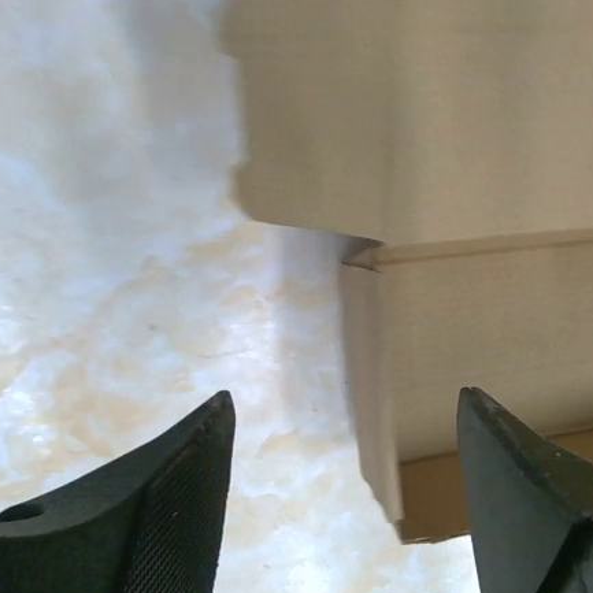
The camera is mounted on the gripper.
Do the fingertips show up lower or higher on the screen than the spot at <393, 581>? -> higher
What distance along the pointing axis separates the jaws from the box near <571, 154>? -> approximately 7.8 cm
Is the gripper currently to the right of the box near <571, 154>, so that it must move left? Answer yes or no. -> no
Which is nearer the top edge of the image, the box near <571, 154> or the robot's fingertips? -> the box near <571, 154>
